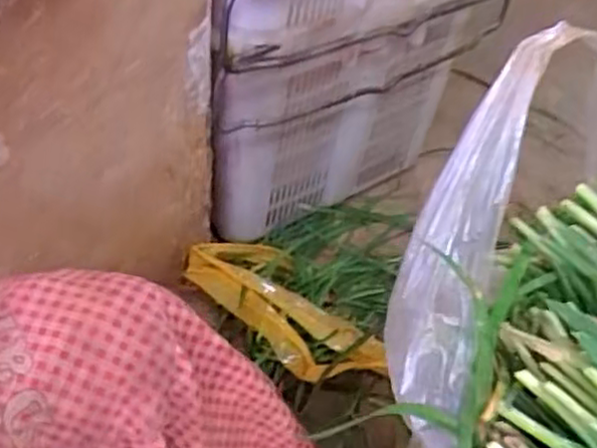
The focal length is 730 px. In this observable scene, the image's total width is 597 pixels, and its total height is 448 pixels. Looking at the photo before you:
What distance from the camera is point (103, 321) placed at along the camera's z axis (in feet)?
1.293

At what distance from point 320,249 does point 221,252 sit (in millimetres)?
176

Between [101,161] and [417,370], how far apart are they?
0.501 metres

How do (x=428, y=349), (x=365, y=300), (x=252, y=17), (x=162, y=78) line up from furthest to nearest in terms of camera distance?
(x=365, y=300) → (x=252, y=17) → (x=162, y=78) → (x=428, y=349)

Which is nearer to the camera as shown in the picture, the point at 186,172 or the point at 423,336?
the point at 423,336

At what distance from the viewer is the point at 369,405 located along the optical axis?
874 millimetres

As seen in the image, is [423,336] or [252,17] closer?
[423,336]

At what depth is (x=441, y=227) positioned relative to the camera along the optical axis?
374 millimetres

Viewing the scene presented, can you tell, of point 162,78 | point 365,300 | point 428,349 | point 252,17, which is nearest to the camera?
point 428,349

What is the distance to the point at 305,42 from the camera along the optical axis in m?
0.804

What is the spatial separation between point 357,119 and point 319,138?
0.062 metres

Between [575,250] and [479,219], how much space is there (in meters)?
0.052

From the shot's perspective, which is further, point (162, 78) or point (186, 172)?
point (186, 172)

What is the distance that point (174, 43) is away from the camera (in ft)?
2.413

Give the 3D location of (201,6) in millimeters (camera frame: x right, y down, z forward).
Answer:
(-95, -208, 734)

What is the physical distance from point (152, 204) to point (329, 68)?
10.06 inches

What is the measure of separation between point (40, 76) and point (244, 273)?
37.1cm

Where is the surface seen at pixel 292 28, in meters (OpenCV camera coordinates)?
(-0.007, -0.206, 0.810)

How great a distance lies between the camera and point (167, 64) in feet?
2.437

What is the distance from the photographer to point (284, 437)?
1.642ft

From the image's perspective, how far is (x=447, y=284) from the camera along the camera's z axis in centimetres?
36.3

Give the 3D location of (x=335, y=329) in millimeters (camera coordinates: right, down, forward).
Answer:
(45, 132, 903)

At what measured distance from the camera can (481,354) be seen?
34.3 centimetres
